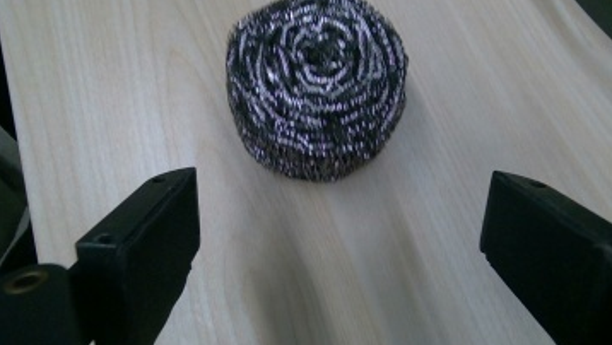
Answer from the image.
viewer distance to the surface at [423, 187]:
138 millimeters
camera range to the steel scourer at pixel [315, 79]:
106 millimeters
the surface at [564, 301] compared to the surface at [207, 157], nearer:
the surface at [564, 301]
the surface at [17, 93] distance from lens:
151 millimeters
